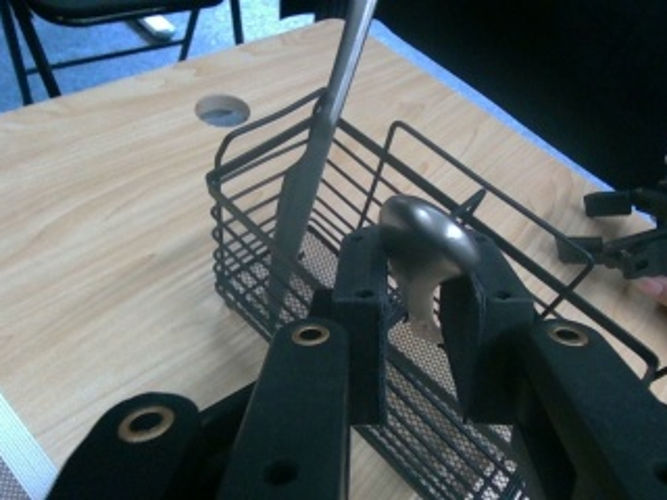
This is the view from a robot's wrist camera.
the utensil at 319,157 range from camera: 24.6 cm.
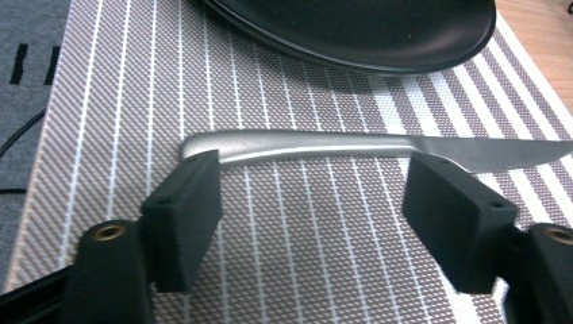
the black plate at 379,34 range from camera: 17.5 cm.
